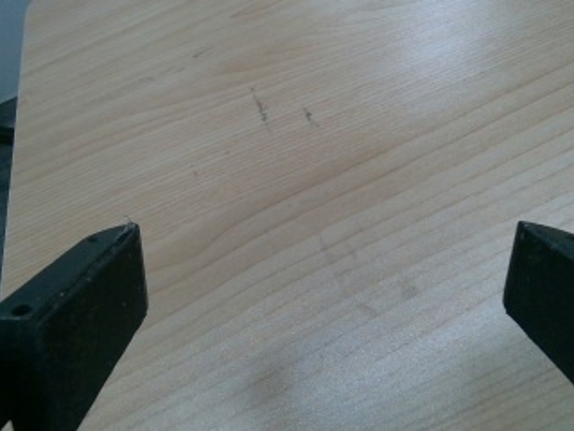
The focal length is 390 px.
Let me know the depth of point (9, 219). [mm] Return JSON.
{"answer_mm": 206}
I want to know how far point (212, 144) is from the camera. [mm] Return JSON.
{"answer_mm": 203}
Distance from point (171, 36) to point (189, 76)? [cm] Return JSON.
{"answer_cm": 5.0}
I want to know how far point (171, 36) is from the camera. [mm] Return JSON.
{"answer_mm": 264}
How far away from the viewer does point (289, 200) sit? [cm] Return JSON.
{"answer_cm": 17.6}
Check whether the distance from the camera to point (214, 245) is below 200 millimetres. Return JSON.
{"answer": true}
